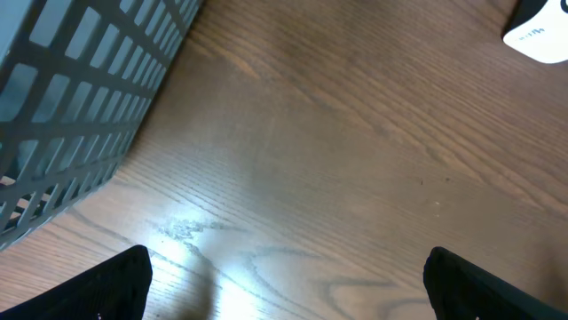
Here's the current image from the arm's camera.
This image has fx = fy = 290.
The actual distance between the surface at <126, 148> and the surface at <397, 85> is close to 0.341 metres.
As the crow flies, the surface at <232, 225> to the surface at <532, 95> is 0.457 metres.
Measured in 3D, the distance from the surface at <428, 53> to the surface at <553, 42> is 0.146 metres.
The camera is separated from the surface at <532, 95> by 0.406 metres.
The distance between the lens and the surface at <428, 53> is 0.382 metres.
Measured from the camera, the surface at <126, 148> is 0.317 metres away.
